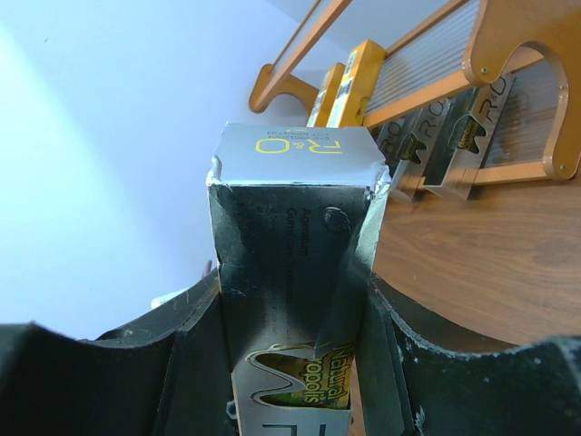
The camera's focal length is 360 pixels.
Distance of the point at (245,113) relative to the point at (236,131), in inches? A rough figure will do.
They're about 27 inches apart.

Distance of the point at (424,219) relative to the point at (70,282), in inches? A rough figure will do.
They're about 26 inches apart.

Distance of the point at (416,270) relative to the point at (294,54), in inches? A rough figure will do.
They're about 14 inches apart.

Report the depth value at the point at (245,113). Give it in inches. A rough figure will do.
It's roughly 30 inches from the lens.

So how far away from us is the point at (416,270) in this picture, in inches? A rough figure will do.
I'd say 22 inches.

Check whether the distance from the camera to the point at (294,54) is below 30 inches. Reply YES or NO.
YES

